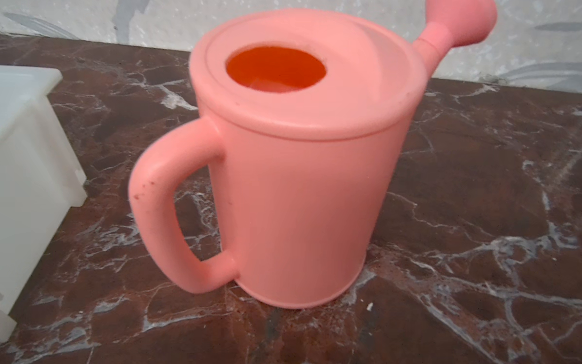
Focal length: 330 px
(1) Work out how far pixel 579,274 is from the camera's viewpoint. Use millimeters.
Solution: 214 mm.
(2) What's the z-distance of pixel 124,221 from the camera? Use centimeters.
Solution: 22.3 cm.
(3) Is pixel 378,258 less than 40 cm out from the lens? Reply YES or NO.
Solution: YES.
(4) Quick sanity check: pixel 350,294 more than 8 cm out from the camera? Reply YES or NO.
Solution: YES.
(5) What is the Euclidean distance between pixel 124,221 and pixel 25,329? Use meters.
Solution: 0.078 m.
